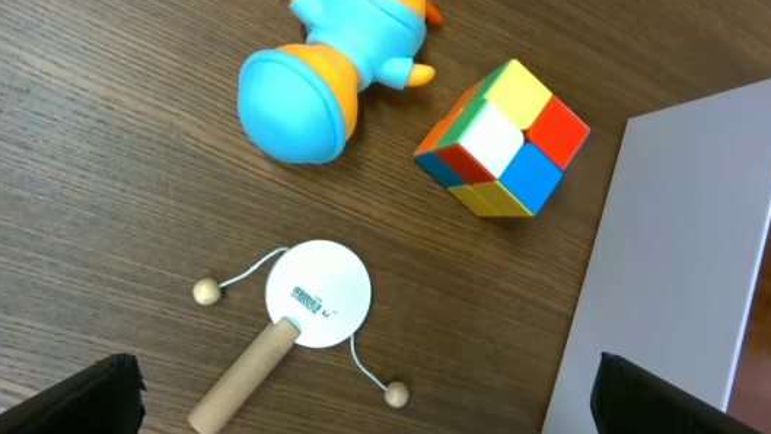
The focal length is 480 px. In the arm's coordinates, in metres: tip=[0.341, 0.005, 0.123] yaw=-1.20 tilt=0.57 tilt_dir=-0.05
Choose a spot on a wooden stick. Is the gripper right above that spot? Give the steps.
Wooden stick: pixel (273, 342)
Where the gripper would land: (296, 300)
Error right in the picture ≈ -0.010 m
Error up in the picture ≈ -0.018 m
Picture right, in the arm's axes = (cos(yaw), sin(yaw)) = (cos(-1.20), sin(-1.20)) = (0.362, -0.932)
Picture up, in the arm's axes = (-sin(yaw), cos(yaw)) = (0.932, 0.362)
Move = error right * picture right + error up * picture up = -0.010 * (0.362, -0.932) + (-0.018) * (0.932, 0.362) = (-0.020, 0.003) m
Target = tip + move = (0.341, 0.005) + (-0.020, 0.003) = (0.321, 0.008) m
Length of the move = sqrt((-0.020)^2 + 0.003^2) = 0.02022 m
Lined up (within 0.02 m)? 0.02022 >= 0.02, so no
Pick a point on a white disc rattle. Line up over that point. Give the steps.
White disc rattle: pixel (318, 287)
Where the gripper would land: (296, 300)
Error right in the picture ≈ 0.011 m
Error up in the picture ≈ 0.005 m
Picture right, in the arm's axes = (cos(yaw), sin(yaw)) = (cos(-1.20), sin(-1.20)) = (0.362, -0.932)
Picture up, in the arm's axes = (-sin(yaw), cos(yaw)) = (0.932, 0.362)
Move = error right * picture right + error up * picture up = 0.011 * (0.362, -0.932) + 0.005 * (0.932, 0.362) = (0.009, -0.008) m
Target = tip + move = (0.341, 0.005) + (0.009, -0.008) = (0.350, -0.003) m
Length of the move = sqrt(0.009^2 + (-0.008)^2) = 0.012 m
Already lined up (within 0.02 m)? 0.012 < 0.02, so yes
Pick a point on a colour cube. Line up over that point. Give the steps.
Colour cube: pixel (496, 152)
Where the gripper would land: (296, 300)
Error right in the picture ≈ 0.079 m
Error up in the picture ≈ 0.066 m
Picture right, in the arm's axes = (cos(yaw), sin(yaw)) = (cos(-1.20), sin(-1.20)) = (0.362, -0.932)
Picture up, in the arm's axes = (-sin(yaw), cos(yaw)) = (0.932, 0.362)
Move = error right * picture right + error up * picture up = 0.079 * (0.362, -0.932) + 0.066 * (0.932, 0.362) = (0.090, -0.050) m
Target = tip + move = (0.341, 0.005) + (0.090, -0.050) = (0.431, -0.045) m
Length of the move = sqrt(0.090^2 + (-0.050)^2) = 0.103 m
Already lined up (within 0.02 m)? 0.103 >= 0.02, so no
